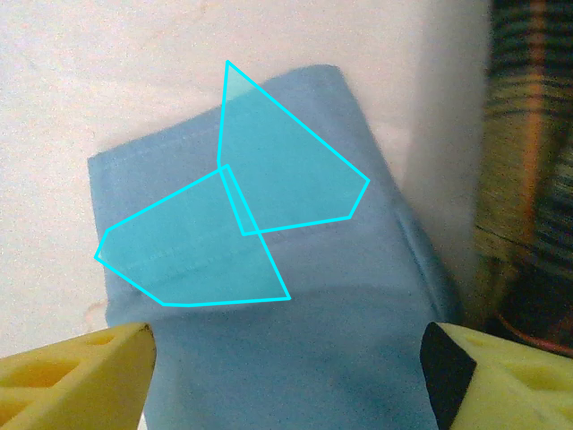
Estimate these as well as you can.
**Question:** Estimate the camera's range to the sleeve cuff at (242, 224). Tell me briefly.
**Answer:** The depth is 12.4 cm.

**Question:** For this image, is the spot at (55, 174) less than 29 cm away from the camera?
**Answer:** Yes

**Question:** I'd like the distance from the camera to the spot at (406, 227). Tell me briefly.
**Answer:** 12.0 cm from the camera.

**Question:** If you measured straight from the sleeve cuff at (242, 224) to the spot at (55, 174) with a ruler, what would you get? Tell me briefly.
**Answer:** Close to 7.6 cm.

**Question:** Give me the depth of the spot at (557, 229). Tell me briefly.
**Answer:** 8.0 cm from the camera.

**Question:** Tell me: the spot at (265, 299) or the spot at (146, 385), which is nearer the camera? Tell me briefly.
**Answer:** It's the spot at (146, 385).

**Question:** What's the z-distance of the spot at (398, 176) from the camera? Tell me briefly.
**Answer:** The spot at (398, 176) sits about 12.7 cm away.

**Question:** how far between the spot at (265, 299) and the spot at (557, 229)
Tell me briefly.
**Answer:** It's about 8.5 cm.

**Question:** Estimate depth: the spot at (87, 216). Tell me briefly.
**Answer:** 13.6 cm or so.

